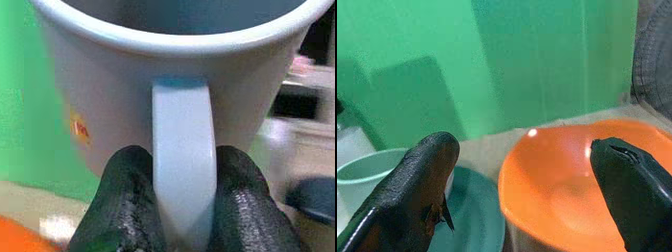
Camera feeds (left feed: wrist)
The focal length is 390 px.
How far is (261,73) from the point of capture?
0.290ft

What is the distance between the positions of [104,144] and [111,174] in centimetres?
4.4

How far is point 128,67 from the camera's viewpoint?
8.2cm

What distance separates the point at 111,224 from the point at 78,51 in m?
0.040

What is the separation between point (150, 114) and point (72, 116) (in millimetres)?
38

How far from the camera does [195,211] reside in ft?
0.238

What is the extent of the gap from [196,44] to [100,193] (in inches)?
1.34

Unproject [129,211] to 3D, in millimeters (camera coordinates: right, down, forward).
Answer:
(-6, 15, 65)

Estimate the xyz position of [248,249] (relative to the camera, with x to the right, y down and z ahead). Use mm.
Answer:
(12, 19, 61)

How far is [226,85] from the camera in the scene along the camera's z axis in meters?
0.087

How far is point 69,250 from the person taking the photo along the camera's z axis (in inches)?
2.52

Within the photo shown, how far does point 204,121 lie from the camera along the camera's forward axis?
7.9 centimetres

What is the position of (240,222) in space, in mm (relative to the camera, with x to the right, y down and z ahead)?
(12, 16, 65)

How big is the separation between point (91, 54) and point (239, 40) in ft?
0.101

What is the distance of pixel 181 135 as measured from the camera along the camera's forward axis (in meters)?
0.077

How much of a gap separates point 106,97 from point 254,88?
3.6 centimetres

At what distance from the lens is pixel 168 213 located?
7.2 cm

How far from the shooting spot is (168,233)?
73 mm
